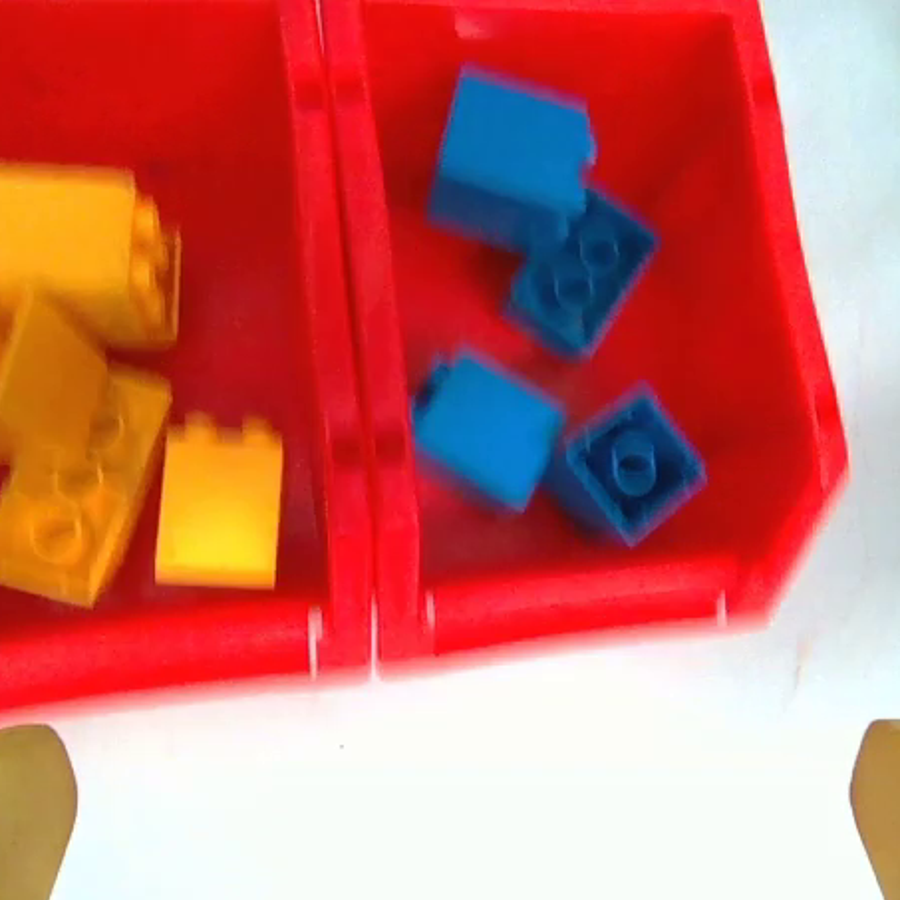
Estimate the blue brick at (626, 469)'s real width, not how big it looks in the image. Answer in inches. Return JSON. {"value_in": 1.6}
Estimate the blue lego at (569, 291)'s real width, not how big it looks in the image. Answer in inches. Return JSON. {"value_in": 1.2}
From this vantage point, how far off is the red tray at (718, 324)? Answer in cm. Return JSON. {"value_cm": 23.3}
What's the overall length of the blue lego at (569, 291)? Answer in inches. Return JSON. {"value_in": 2.0}
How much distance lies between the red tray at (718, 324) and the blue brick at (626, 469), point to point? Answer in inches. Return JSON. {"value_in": 2.1}
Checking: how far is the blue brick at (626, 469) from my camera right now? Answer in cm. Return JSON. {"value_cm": 22.8}
